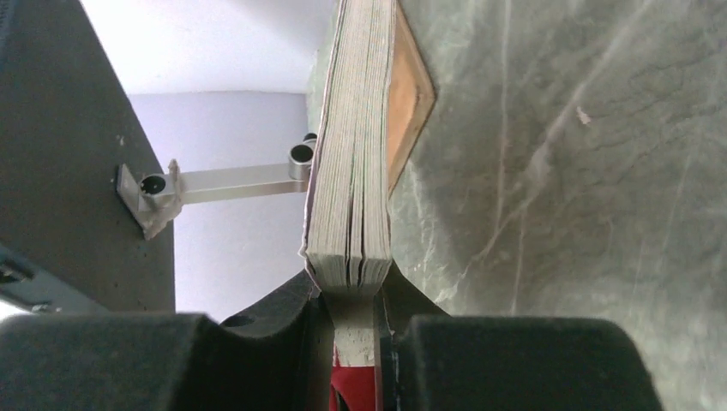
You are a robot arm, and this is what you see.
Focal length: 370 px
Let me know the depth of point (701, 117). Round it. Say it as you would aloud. four inches
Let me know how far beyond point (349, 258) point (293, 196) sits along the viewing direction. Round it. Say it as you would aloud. thirty-three inches
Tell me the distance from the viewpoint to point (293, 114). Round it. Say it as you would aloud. thirty-six inches
